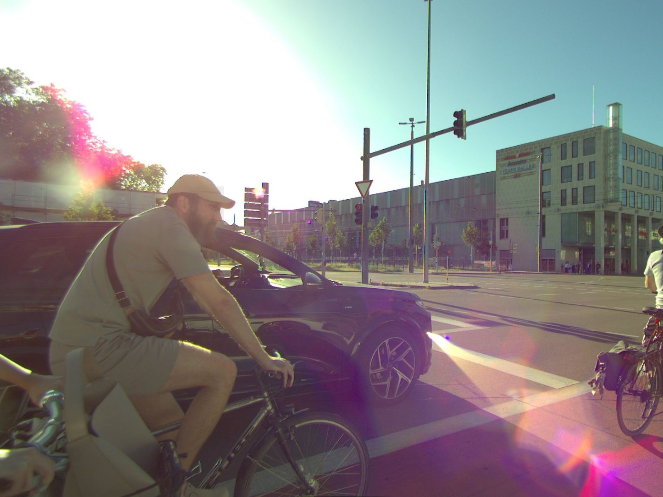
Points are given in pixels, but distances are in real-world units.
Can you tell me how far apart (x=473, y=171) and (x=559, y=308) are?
71.4 m

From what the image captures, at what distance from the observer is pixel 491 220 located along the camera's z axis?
244 feet

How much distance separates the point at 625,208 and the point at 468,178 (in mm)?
26110

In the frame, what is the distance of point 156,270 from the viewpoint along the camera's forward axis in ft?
5.46

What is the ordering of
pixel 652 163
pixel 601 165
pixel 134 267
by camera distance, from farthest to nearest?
pixel 652 163, pixel 601 165, pixel 134 267

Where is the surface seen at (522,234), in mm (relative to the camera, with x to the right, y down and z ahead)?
(32620, -2343, 68349)

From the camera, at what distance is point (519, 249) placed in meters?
68.8

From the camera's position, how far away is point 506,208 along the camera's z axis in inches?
2796

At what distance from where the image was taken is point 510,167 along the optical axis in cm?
7024

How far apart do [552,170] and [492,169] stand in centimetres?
1112

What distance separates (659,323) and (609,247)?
270 ft

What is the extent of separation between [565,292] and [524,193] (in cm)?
5885

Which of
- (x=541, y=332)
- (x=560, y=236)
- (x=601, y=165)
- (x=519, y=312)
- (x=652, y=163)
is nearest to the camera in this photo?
(x=541, y=332)

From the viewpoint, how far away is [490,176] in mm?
74120

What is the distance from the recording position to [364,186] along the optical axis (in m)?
16.2

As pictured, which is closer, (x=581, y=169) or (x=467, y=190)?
(x=581, y=169)

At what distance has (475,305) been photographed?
35.5 feet

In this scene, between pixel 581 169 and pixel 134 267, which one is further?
pixel 581 169

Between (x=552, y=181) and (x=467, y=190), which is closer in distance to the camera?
(x=552, y=181)

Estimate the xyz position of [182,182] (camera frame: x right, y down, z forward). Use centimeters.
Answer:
(-62, -26, 172)

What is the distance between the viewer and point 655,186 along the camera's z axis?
6853 centimetres

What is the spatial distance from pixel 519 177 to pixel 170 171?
76107 mm

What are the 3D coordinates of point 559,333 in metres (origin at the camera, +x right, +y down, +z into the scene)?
(4.21, 1.51, 7.37)
